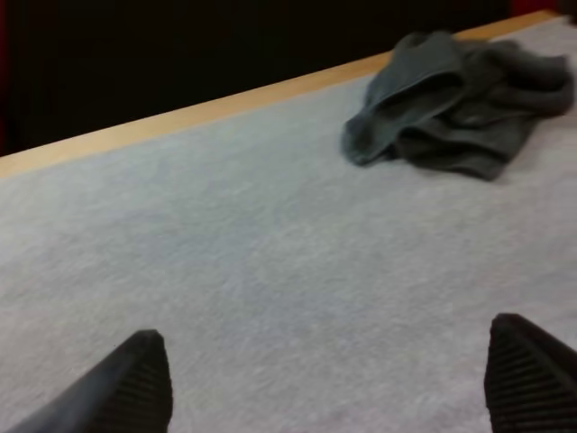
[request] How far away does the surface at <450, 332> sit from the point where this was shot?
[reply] 0.415 meters
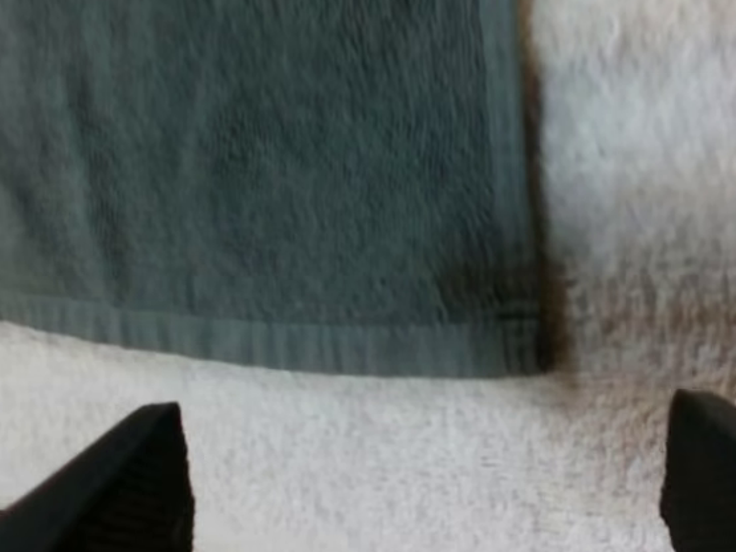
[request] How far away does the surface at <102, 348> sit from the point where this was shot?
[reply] 0.273 meters
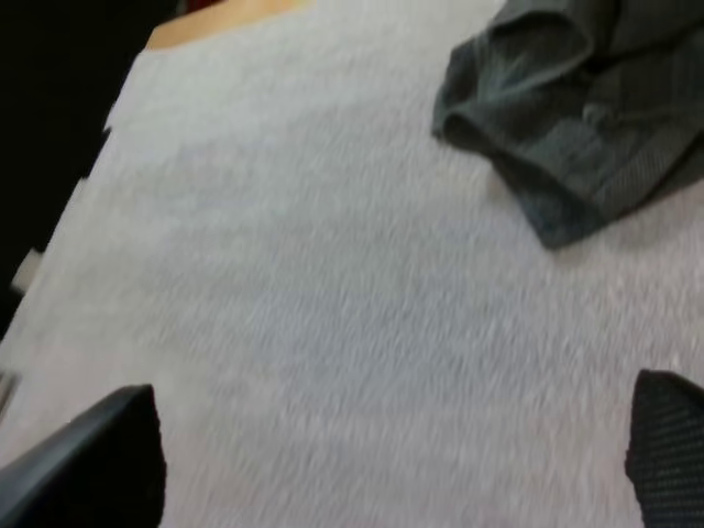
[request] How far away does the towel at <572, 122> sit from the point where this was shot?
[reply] 0.397 meters
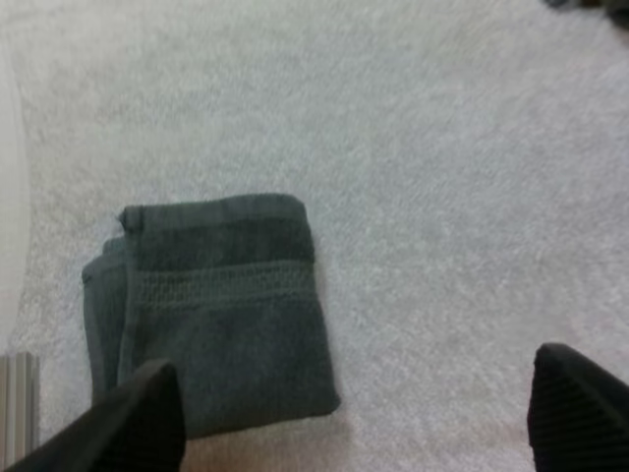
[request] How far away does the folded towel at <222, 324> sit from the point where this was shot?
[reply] 0.373 meters
